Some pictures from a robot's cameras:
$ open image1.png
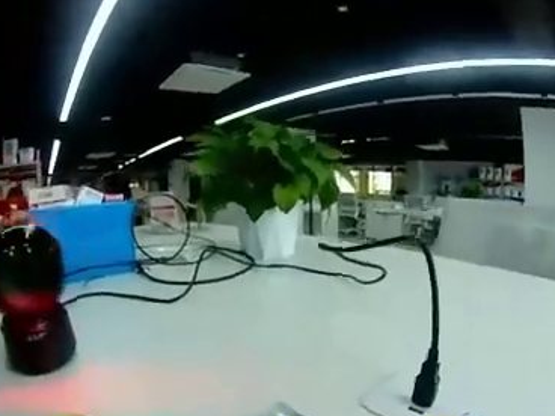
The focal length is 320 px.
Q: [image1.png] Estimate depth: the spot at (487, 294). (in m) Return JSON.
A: {"answer_m": 0.439}
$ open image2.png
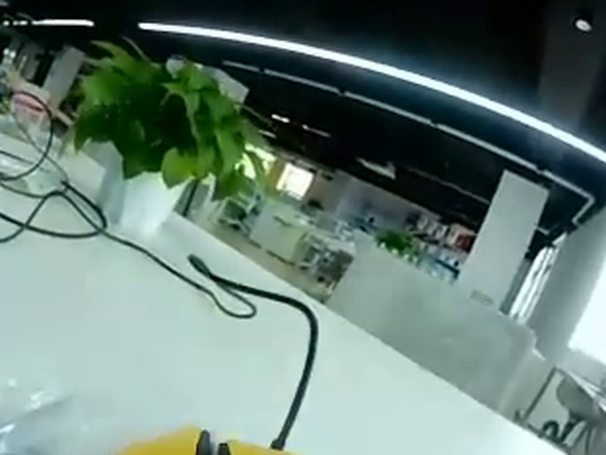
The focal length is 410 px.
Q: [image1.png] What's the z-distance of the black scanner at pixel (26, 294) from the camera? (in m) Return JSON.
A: {"answer_m": 0.210}
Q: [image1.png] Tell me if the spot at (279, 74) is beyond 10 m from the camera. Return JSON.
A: {"answer": false}
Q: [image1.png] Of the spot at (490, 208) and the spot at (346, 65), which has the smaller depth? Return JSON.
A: {"answer": "spot at (490, 208)"}
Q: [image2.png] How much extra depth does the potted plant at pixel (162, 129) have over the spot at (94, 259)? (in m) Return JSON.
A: {"answer_m": 0.130}
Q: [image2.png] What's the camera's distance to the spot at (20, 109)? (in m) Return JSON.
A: {"answer_m": 0.962}
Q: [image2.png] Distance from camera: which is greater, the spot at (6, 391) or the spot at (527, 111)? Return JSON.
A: {"answer": "spot at (527, 111)"}
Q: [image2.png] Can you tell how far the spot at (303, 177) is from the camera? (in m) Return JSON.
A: {"answer_m": 5.310}
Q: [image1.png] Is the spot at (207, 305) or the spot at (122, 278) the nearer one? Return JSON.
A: {"answer": "spot at (207, 305)"}
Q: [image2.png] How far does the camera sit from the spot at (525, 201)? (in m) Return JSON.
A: {"answer_m": 4.705}
